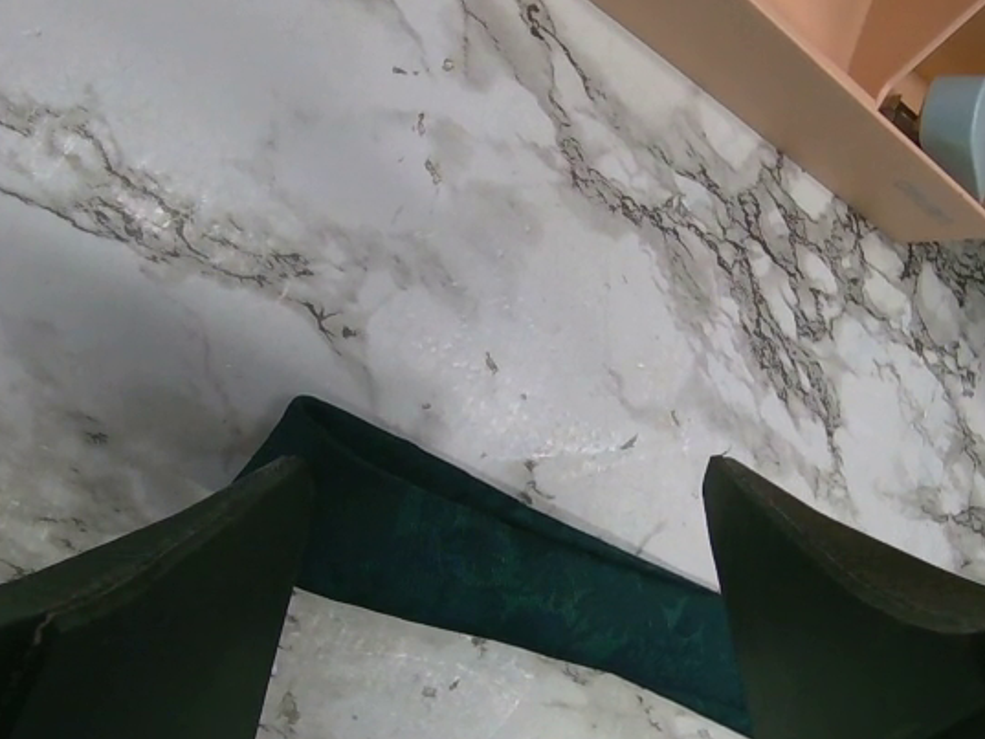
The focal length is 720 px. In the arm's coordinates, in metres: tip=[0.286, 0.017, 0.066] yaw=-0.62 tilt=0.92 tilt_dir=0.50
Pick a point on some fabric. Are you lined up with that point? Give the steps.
Fabric: pixel (413, 540)
Going straight down, the gripper lands at: (417, 438)
Error right in the picture ≈ -0.002 m
Error up in the picture ≈ -0.028 m
Picture right, in the arm's axes = (cos(yaw), sin(yaw)) = (cos(-0.62), sin(-0.62)) = (0.814, -0.581)
Picture up, in the arm's axes = (-sin(yaw), cos(yaw)) = (0.581, 0.814)
Move = error right * picture right + error up * picture up = -0.002 * (0.814, -0.581) + (-0.028) * (0.581, 0.814) = (-0.018, -0.022) m
Goal = tip + move = (0.286, 0.017) + (-0.018, -0.022) = (0.268, -0.005) m
Length of the move = sqrt((-0.018)^2 + (-0.022)^2) = 0.028 m
Lined up (within 0.02 m)? 0.028 >= 0.02, so no
